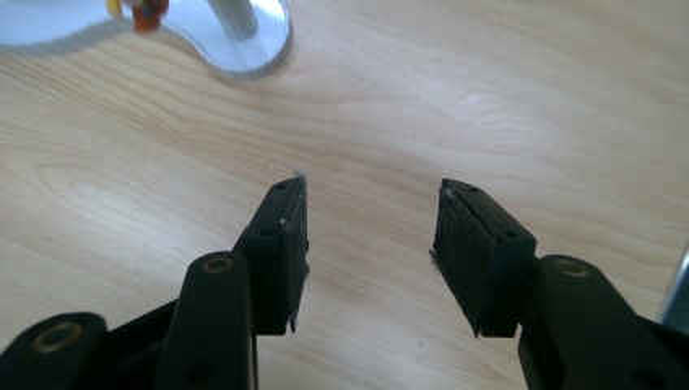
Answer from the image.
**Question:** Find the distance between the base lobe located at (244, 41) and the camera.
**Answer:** 20.5 cm

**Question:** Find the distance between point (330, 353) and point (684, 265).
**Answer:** 24.5 cm

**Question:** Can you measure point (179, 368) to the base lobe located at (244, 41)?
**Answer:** 19.7 cm

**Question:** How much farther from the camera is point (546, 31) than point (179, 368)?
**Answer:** 18.2 cm

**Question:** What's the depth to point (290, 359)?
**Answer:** 22.2 cm

